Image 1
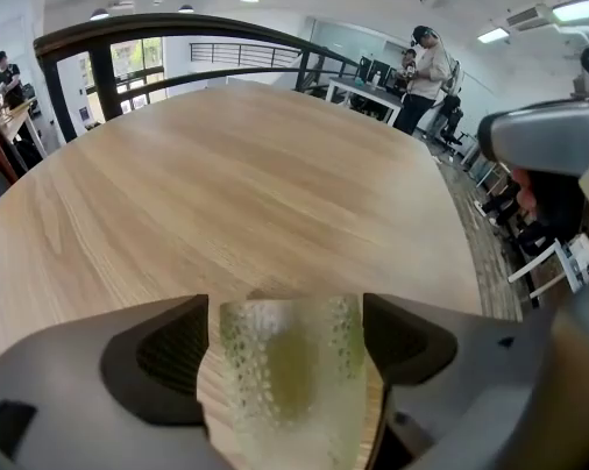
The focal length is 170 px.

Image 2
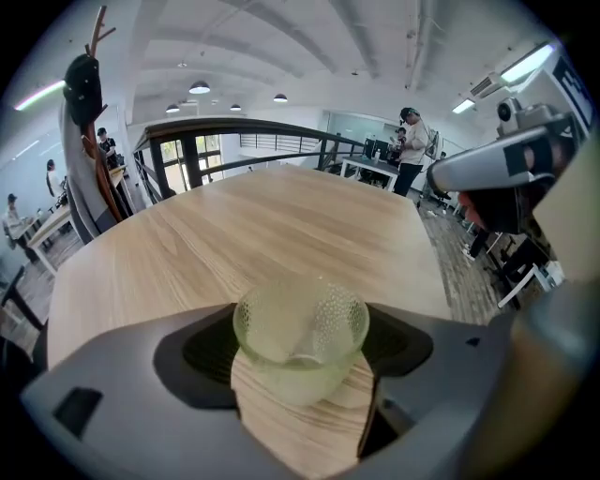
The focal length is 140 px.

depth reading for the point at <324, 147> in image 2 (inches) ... 55.3
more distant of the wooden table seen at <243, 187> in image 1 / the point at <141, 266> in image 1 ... wooden table seen at <243, 187> in image 1
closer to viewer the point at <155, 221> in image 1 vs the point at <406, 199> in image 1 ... point at <155, 221> in image 1
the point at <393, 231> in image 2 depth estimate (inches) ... 13.1
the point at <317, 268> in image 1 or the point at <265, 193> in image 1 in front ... point at <317, 268> in image 1
